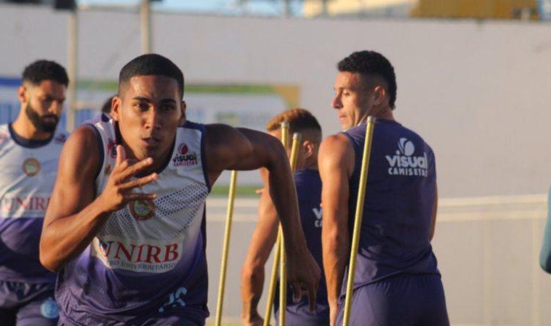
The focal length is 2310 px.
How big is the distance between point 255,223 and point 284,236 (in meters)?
23.5

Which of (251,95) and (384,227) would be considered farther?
(251,95)

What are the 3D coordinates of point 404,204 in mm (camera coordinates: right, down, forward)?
(615, 197, 11029)

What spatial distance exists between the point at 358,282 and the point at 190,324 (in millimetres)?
1634

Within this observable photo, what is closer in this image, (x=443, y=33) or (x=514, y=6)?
(x=443, y=33)

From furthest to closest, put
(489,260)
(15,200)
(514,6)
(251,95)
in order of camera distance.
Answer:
(514,6) > (251,95) > (489,260) > (15,200)

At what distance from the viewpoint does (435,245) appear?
33678mm

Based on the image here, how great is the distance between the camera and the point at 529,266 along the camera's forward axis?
92.8ft

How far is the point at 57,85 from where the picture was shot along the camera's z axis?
49.3 feet

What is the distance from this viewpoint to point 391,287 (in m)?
10.8

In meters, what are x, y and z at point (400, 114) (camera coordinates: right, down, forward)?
(2.04, -0.80, 37.80)

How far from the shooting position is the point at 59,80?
15.1 meters

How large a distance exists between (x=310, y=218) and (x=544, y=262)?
1.36m

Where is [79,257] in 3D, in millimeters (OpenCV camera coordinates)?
(-811, 391, 9571)

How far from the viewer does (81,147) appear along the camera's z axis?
29.0 ft

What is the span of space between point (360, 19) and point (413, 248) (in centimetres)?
2734

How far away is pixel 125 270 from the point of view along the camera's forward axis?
935 centimetres

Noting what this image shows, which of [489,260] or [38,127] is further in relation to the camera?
[489,260]

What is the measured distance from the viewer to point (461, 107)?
38.3m

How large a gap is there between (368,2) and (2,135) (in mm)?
53252

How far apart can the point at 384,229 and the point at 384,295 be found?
346mm

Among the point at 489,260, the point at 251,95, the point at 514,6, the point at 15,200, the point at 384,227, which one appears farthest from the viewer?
the point at 514,6

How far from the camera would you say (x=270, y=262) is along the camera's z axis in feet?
108
